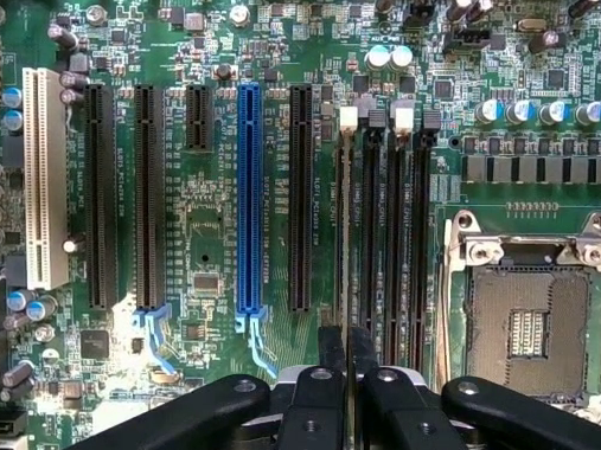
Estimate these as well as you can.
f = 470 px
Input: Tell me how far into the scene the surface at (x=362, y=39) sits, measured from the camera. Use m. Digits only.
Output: 0.185
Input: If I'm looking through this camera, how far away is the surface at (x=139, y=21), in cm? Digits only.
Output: 18.5
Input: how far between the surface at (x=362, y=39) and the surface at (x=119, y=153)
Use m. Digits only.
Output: 0.109
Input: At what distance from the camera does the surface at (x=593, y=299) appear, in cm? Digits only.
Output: 19.3
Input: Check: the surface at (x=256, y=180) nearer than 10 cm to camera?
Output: no
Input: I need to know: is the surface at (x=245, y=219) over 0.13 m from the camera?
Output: yes
